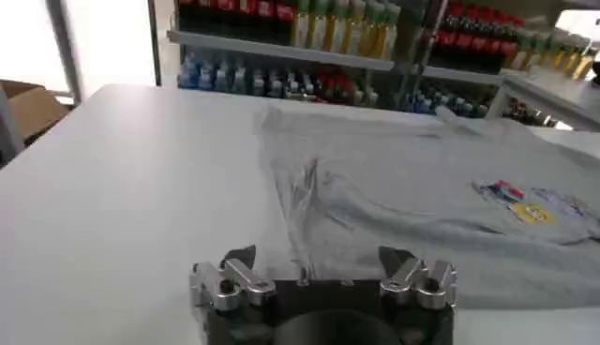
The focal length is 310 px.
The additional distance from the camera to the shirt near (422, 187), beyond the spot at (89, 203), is 4 inches.
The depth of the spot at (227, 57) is 54 inches.
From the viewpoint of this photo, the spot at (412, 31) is 46 inches away.
